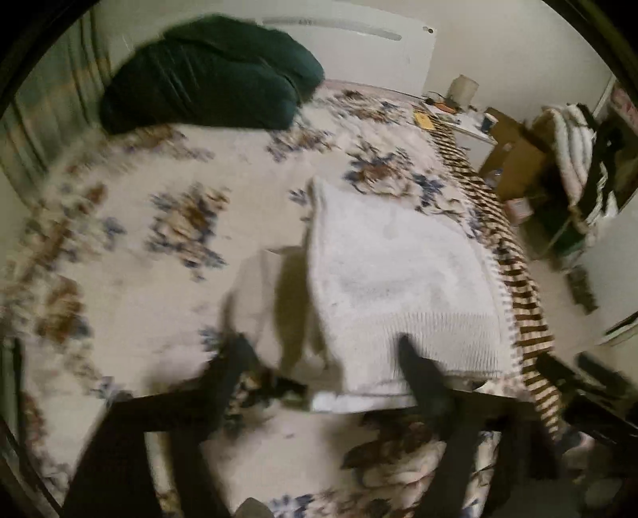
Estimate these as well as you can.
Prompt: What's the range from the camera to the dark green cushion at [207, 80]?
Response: 47.9 cm or so.

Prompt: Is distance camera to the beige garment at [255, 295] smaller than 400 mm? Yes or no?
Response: yes

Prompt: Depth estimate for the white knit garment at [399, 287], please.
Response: That's 24.9 cm.

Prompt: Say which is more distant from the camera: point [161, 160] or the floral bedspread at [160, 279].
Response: Probably point [161, 160].

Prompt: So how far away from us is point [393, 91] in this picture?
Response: Its depth is about 103.6 cm.

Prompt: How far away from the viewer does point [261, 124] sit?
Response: About 60.7 cm from the camera.

